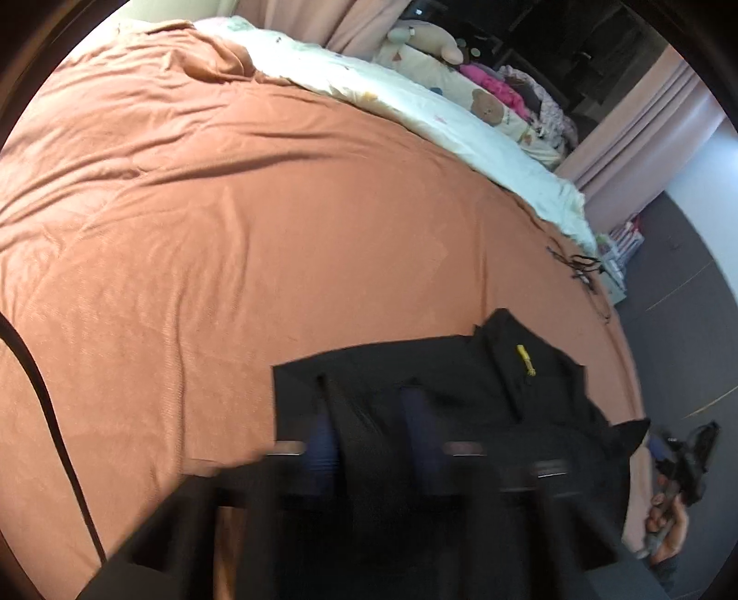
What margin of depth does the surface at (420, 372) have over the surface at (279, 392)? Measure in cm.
5.1
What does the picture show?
A dark garment lies on a bed with an orange-brown cover, with blurred gripper jaws in front, pink curtains and soft toys behind, and a hand holding a device at the right.
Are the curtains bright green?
No, the curtains are a pale pink.
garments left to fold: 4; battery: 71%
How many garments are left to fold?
4 garments
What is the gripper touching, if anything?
The gripper's jaws are over the black garment, but it's too blurred to tell whether they are touching it.
